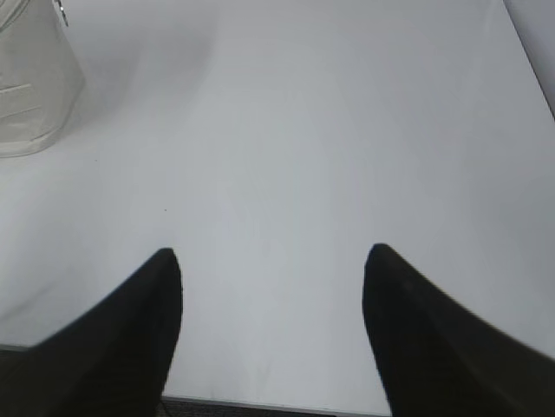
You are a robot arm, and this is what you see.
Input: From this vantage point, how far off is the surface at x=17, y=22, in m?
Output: 0.350 m
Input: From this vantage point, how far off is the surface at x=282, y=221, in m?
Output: 0.387 m
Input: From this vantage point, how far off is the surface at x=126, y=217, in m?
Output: 0.385 m
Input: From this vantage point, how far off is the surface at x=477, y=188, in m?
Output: 0.414 m
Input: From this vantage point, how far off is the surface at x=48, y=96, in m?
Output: 0.412 m
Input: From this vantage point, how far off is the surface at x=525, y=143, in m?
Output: 0.451 m
